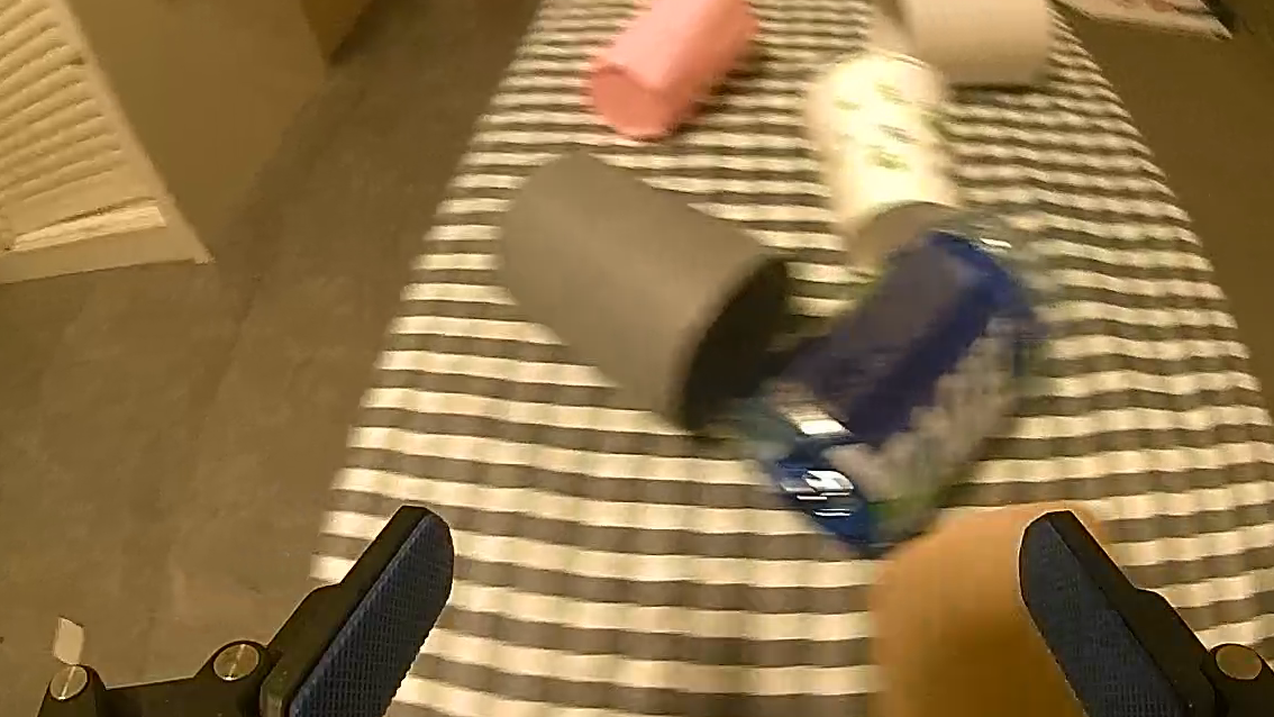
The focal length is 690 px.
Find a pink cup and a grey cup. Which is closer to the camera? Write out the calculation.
Pink cup: pixel (671, 55), depth ≈ 32.8 cm
Grey cup: pixel (637, 281), depth ≈ 21.3 cm
Depths: 21.3 < 32.8
Closer: grey cup
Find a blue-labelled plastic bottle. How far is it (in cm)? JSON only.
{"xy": [904, 381], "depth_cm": 18.9}
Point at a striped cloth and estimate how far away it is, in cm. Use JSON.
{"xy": [646, 652], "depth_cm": 20.0}
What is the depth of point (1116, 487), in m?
0.23
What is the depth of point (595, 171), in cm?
24.3
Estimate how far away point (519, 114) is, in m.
0.38
